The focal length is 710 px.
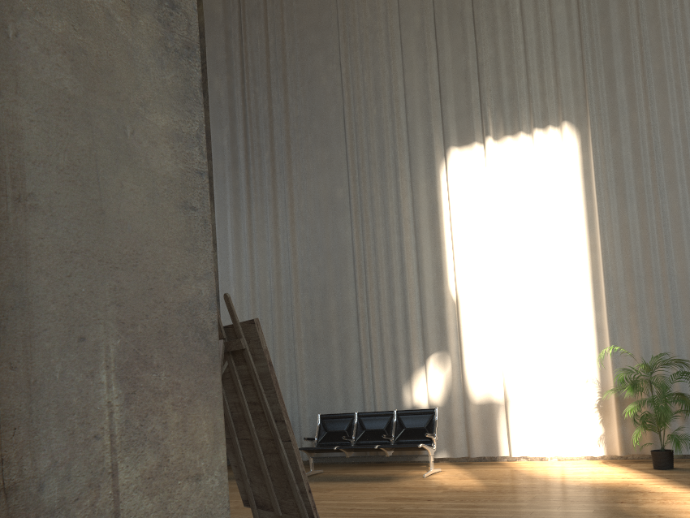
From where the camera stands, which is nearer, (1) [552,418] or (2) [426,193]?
(1) [552,418]

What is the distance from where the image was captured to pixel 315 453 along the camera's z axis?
9.72 meters

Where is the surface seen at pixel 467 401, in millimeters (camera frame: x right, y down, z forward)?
(1691, 1961, 9667)

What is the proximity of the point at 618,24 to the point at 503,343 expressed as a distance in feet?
14.0

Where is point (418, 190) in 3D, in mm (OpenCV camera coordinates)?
(1059, -969, 10464)

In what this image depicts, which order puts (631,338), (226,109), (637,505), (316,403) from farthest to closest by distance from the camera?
(226,109) → (316,403) → (631,338) → (637,505)

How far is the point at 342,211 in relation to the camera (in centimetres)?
1106

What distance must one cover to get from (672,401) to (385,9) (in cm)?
690

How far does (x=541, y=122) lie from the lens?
385 inches

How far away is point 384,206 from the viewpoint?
35.3 feet

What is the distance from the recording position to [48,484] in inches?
81.6

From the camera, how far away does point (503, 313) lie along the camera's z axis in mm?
9602

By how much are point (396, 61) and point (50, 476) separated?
9.71m

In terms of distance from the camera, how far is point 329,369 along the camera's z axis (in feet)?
35.5

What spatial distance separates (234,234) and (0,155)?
9.84 meters

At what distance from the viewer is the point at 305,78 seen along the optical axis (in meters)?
11.7

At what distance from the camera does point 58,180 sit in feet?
7.62

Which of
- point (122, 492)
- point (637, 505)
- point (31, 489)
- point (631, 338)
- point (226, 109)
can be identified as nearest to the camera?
point (31, 489)

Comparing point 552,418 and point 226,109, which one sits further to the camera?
point 226,109

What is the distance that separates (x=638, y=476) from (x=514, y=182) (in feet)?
13.9

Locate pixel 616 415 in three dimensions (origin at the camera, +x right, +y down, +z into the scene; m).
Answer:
(3.42, 1.95, 8.73)

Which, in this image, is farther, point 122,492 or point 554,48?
point 554,48

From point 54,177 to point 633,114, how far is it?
331 inches
